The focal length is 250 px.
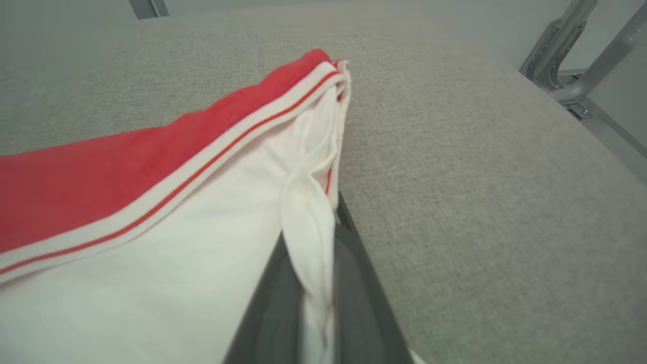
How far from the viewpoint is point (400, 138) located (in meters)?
0.149

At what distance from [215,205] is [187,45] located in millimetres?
169

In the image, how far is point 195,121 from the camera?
0.133 meters

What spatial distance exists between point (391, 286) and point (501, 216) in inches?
2.78

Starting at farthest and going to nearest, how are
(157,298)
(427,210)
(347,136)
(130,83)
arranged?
1. (130,83)
2. (347,136)
3. (427,210)
4. (157,298)

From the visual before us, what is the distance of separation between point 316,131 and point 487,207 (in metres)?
0.095

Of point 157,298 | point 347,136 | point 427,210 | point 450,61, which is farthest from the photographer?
point 450,61

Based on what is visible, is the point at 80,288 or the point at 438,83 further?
the point at 438,83

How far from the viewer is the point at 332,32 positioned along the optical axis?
23.0cm

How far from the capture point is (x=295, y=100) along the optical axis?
13.5 centimetres

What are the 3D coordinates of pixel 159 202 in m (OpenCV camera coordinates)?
(-0.072, 0.010, 0.109)

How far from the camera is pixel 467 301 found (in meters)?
0.100

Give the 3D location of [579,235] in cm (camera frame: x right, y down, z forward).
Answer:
(13.0, 2.9, 12.0)

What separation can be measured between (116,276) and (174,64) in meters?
0.158

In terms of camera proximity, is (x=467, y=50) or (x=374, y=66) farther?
(x=467, y=50)

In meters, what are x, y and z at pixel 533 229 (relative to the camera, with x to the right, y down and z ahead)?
(0.105, 0.025, 0.120)

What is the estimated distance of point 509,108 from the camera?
175 millimetres

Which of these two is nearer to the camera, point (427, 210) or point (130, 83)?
point (427, 210)

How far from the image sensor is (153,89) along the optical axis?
0.541 ft

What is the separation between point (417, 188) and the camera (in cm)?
12.9

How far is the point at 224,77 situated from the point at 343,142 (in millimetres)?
102

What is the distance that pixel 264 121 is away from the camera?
0.130 m

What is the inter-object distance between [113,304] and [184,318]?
0.094 ft
